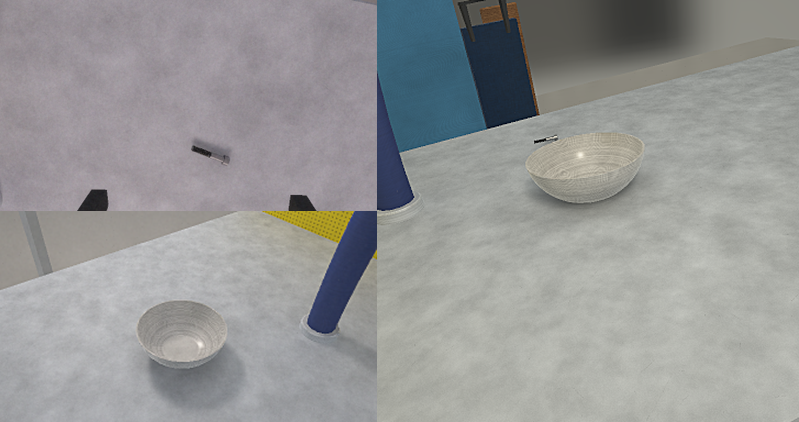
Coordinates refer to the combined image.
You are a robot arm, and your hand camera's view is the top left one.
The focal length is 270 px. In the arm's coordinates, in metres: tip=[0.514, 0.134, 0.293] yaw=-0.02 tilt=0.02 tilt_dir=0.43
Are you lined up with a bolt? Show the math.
Bolt: pixel (211, 155)
Where the gripper would land: (196, 64)
Error right in the picture ≈ 0.021 m
Error up in the picture ≈ -0.121 m
Picture right, in the arm's axes = (cos(yaw), sin(yaw)) = (cos(-0.02), sin(-0.02)) = (1.000, -0.020)
Picture up, in the arm's axes = (-sin(yaw), cos(yaw)) = (0.020, 1.000)
Move = error right * picture right + error up * picture up = 0.021 * (1.000, -0.020) + (-0.121) * (0.020, 1.000) = (0.019, -0.121) m
New position = tip + move = (0.514, 0.134) + (0.019, -0.121) = (0.533, 0.013) m
Distance to move = sqrt(0.019^2 + (-0.121)^2) = 0.122 m
Lined up (within 0.02 m)? 0.122 >= 0.02, so no
